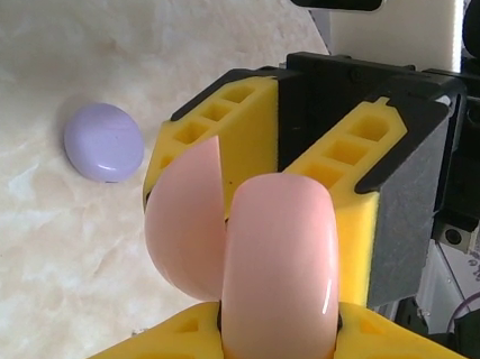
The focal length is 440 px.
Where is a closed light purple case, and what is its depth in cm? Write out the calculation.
Position in the image: (102, 141)
Opposite edges: (74, 114), (133, 173)
Size in pixels = √((133 - 74)² + (173 - 114)²) = 83 px
True size ≈ 4.7 cm
Depth = focal length × true size / size in pixels = 440 × 4.7 / 83 = 24.9 cm
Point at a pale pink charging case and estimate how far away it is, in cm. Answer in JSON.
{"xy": [280, 281], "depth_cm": 7.0}
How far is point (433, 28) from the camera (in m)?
0.15
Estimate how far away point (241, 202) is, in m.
0.08
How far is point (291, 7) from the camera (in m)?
0.58
